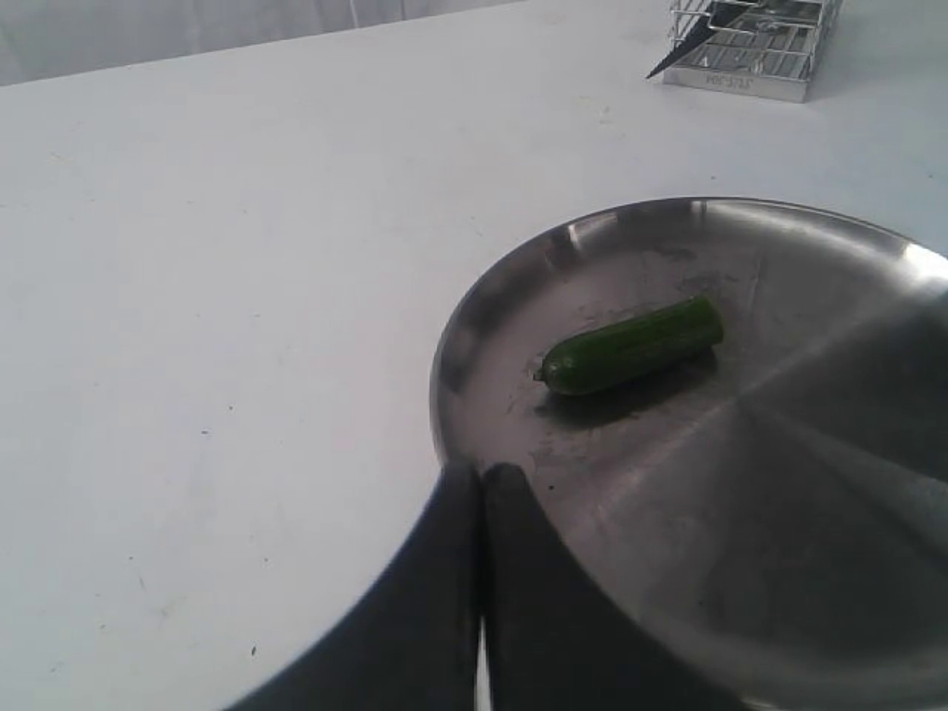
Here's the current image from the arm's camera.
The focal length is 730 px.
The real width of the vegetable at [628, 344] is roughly 2.6 centimetres.
